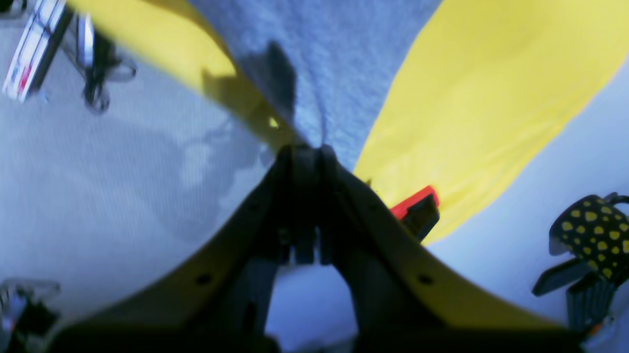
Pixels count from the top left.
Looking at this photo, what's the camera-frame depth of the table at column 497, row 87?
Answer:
23.4 cm.
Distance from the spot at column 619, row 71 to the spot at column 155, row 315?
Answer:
40.9 cm.
